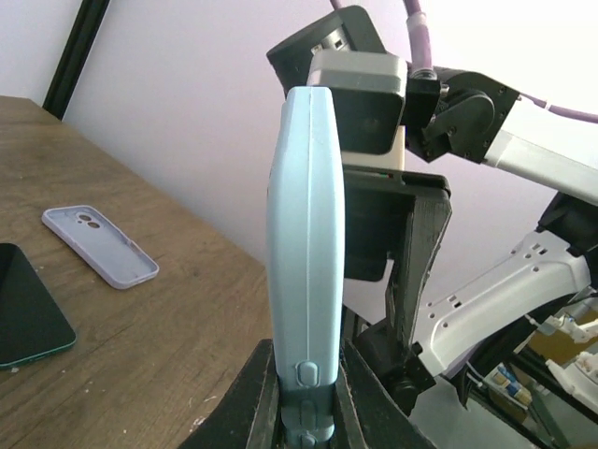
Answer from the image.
Operator: Given the blue phone case near 306,234 and point 356,29, return the one closer to the camera. Reply in plain English.
Robot: Between the blue phone case near 306,234 and point 356,29, the one more in the foreground is the blue phone case near 306,234.
Operator: Need the closer of point 148,42 and point 70,384 to the camera. Reply in plain English.
Robot: From the camera's viewpoint, the closer of point 148,42 and point 70,384 is point 70,384.
Operator: Say the depth of point 2,203. (Unit: centimetres) No need to be exact. Reply in plain English.
Robot: From the lens, point 2,203 is about 45 cm away.
Operator: Distance between point 393,126 and the blue phone case near 306,234 please
(Unit: centimetres) No need to be exact. Reply in plain English.
Robot: Going straight from point 393,126 to the blue phone case near 306,234 covers 13 cm.
Operator: Next: depth of point 565,132 minus depth of point 250,384. (Unit: centimetres) No need to be exact. Reply in plain English.
Robot: Relative to point 250,384, point 565,132 is further back by 23 cm.
Operator: What's the z-distance of point 393,126 from the camera (centimetres)? No need to be exact. Reply in plain English.
Robot: In camera coordinates, point 393,126 has a depth of 17 cm.
